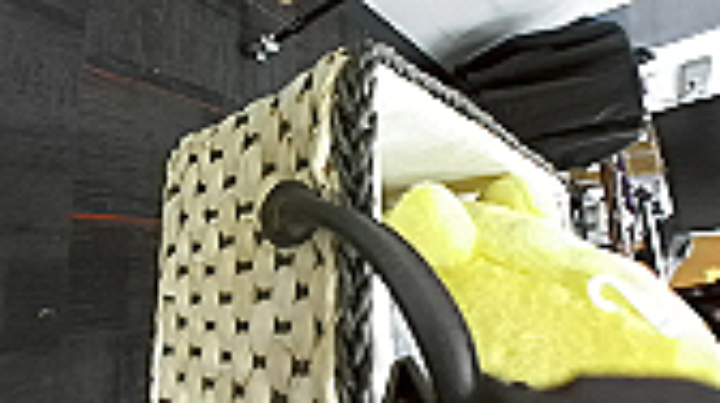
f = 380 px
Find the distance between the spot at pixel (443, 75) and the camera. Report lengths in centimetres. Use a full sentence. The range from the camera to the spot at pixel (443, 75) is 203.2 cm.
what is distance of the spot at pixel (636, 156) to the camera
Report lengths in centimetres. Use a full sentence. The camera sees the spot at pixel (636, 156) at a depth of 210.5 cm.
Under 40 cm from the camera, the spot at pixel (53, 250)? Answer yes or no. no
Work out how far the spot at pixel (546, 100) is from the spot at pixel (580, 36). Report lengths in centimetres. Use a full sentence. Measured point to point, the spot at pixel (546, 100) and the spot at pixel (580, 36) are 28.4 cm apart.
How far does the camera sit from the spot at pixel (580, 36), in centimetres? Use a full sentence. The estimated depth of the spot at pixel (580, 36) from the camera is 142.6 cm.
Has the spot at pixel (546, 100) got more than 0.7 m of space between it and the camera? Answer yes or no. yes
